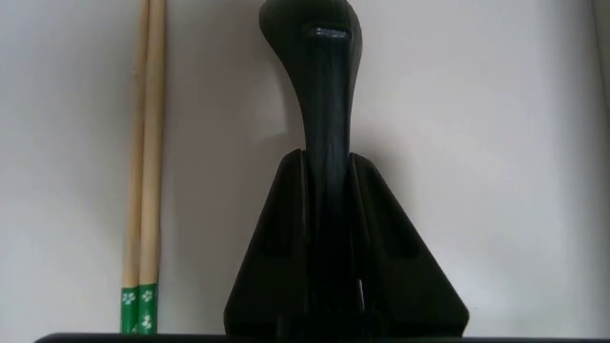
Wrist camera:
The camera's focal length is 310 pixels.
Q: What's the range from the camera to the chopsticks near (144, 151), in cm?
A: 14.6 centimetres
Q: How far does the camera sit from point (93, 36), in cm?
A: 15.2 centimetres
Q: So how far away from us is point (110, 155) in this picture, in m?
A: 0.151 metres
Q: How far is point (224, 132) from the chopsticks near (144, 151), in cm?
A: 3.8 centimetres
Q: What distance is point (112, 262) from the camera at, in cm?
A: 14.6 centimetres
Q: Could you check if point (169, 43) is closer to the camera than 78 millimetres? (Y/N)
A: N
